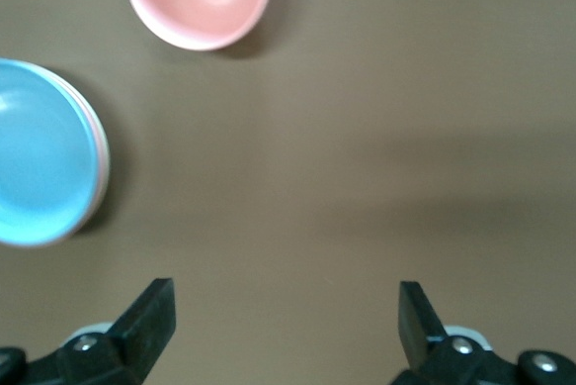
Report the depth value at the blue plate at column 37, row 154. 42.5 cm
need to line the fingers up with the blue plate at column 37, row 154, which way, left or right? left
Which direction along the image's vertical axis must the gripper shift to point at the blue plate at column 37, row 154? up
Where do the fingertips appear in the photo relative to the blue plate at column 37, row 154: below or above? below
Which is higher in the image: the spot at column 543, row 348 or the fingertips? the fingertips
